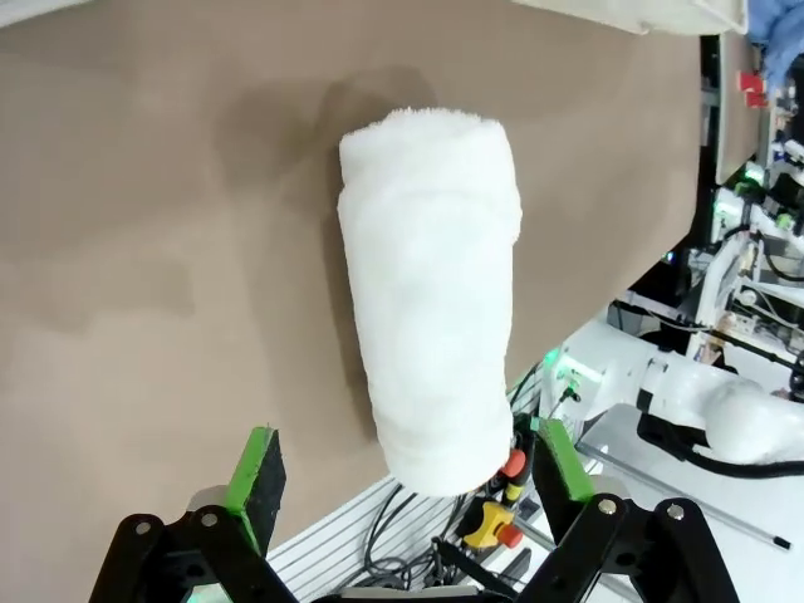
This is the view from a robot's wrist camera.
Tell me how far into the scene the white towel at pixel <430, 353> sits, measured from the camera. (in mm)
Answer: About 217 millimetres from the camera.
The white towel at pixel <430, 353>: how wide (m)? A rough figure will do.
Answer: Best guess: 0.08 metres.
